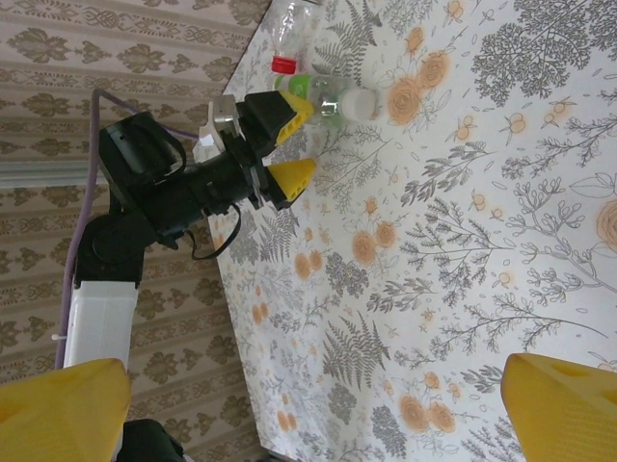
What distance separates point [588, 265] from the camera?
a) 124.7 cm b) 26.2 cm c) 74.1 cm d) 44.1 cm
b) 26.2 cm
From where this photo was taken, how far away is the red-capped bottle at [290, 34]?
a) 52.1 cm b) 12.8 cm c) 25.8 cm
a) 52.1 cm
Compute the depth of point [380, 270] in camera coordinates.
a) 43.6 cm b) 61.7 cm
a) 43.6 cm
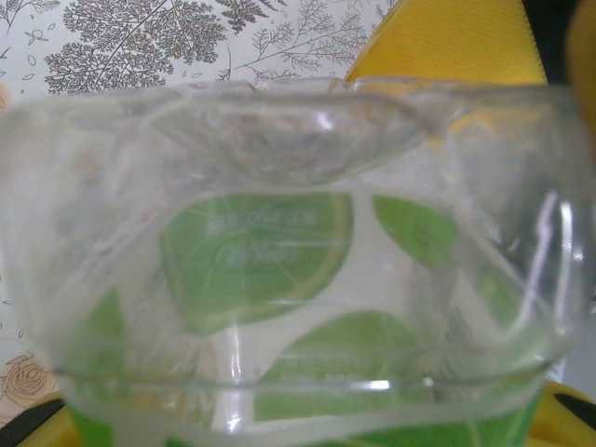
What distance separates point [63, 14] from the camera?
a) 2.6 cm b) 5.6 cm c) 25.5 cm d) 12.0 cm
c) 25.5 cm
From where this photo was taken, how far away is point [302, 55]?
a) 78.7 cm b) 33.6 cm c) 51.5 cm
b) 33.6 cm
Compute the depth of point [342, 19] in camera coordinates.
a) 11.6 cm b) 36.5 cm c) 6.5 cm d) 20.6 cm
b) 36.5 cm
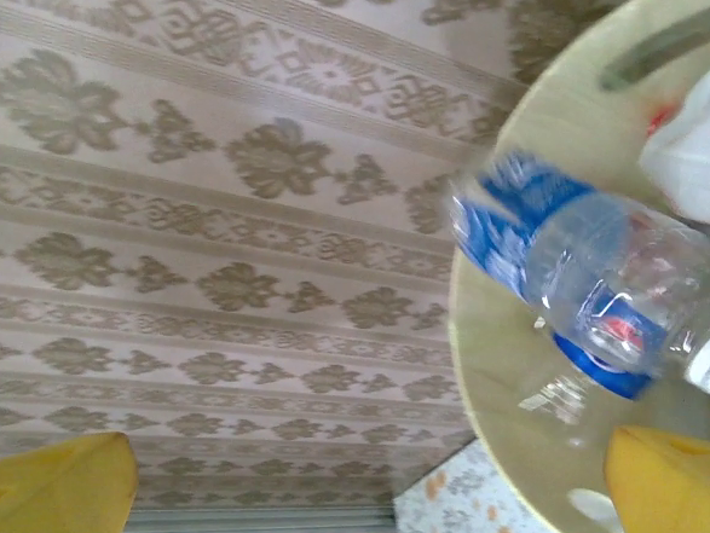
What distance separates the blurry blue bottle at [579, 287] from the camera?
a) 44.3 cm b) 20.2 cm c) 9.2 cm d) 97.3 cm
b) 20.2 cm
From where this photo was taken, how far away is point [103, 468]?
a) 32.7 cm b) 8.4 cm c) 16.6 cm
b) 8.4 cm
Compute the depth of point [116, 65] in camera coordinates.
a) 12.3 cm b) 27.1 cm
b) 27.1 cm
